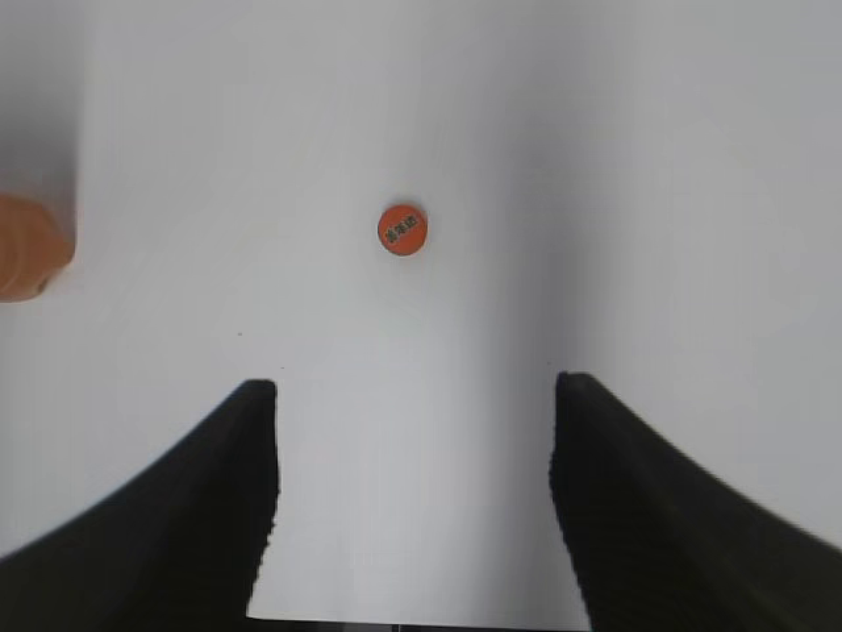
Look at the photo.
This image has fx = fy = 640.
(1) How big is the sideways gap from the hand to the bottle, and which way? Use a full sentence.
Solution: The left-right offset of the bottle with respect to the end effector is 0.207m left.
(2) Would the gripper still be short of the bottle after advancing 0.58m in the direction it points? Reply YES or NO.
Solution: NO.
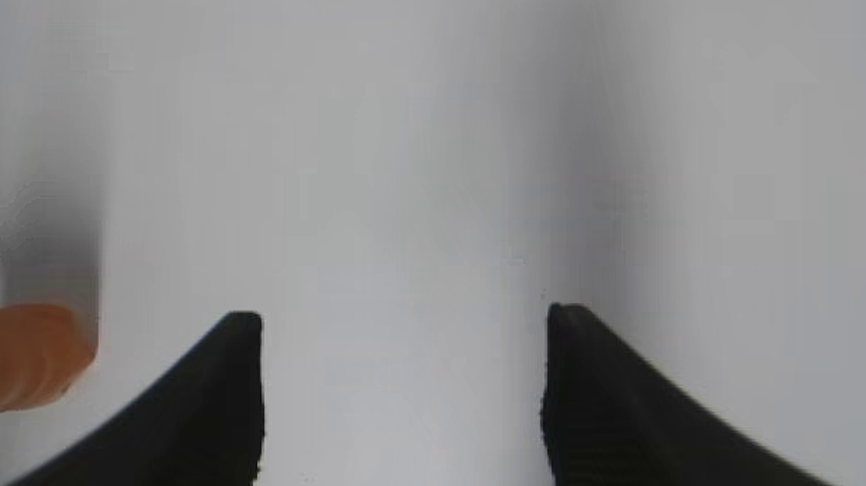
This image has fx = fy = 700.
(3) How big is the sideways gap from the hand to the bottle, and which way? Use a full sentence.
Solution: The left-right offset of the bottle with respect to the end effector is 0.203m left.
(4) Would the gripper still be short of the bottle after advancing 0.5m in the direction it points? Reply YES or NO.
Solution: NO.
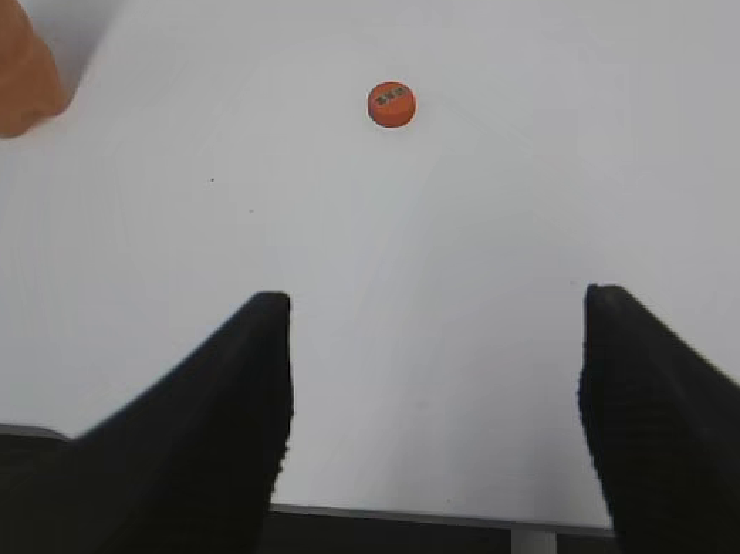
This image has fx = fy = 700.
(5) How big is the sideways gap from the hand to the bottle, and which way? Use a full sentence.
Solution: The left-right offset of the bottle with respect to the end effector is 0.229m left.
(6) Would the gripper still be short of the bottle after advancing 0.18m in the direction it points? Reply YES or NO.
Solution: YES.
